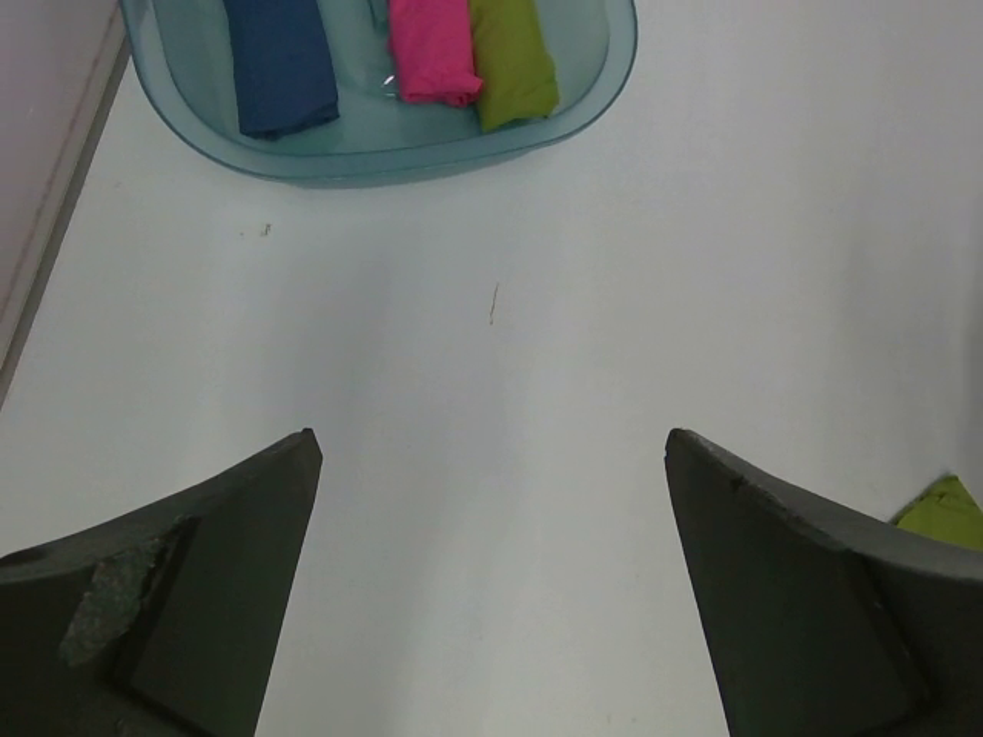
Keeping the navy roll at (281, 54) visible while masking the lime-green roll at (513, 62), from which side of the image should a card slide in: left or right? Right.
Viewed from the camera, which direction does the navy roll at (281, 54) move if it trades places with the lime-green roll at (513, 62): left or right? Right.
